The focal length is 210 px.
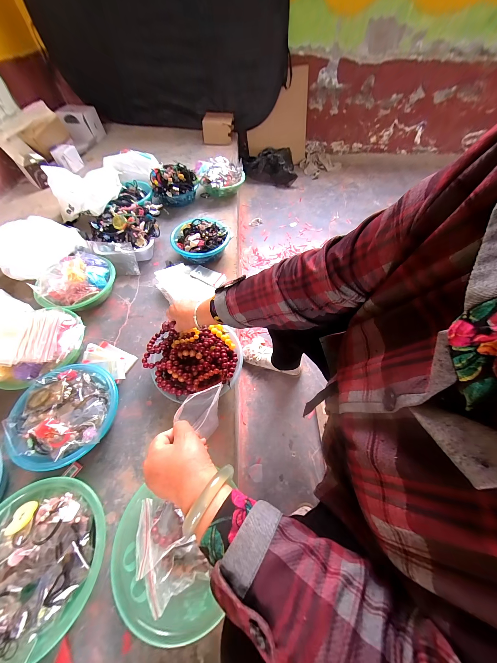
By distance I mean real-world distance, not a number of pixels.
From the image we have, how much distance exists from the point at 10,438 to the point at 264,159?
1867 millimetres

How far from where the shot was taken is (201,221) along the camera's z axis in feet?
2.799

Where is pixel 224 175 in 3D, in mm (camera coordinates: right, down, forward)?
(-119, -784, 1072)

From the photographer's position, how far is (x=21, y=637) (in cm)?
32.7

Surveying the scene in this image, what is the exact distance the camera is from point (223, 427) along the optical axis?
544 millimetres

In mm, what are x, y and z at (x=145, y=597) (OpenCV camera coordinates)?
(-177, 457, 366)

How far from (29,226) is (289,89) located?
5.697ft

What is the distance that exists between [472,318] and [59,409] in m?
0.682

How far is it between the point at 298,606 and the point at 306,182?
1936 millimetres

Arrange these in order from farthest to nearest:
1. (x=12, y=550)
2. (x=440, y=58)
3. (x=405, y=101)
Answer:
(x=405, y=101)
(x=440, y=58)
(x=12, y=550)

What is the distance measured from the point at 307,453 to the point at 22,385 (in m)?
0.809

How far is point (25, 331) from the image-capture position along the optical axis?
0.514m

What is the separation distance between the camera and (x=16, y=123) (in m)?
1.150

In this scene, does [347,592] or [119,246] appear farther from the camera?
[119,246]

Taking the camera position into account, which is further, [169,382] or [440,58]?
[440,58]

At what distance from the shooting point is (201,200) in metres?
1.155

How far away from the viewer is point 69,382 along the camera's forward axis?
0.524 m

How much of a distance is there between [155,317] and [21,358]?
12.96 inches

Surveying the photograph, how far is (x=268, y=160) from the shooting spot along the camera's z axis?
1.485 m

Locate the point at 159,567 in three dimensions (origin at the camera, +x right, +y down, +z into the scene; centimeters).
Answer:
(-16.3, 43.3, 39.2)

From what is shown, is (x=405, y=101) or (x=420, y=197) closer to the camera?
(x=420, y=197)

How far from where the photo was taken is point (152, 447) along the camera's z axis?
0.266 metres

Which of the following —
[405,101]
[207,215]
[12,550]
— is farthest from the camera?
[405,101]
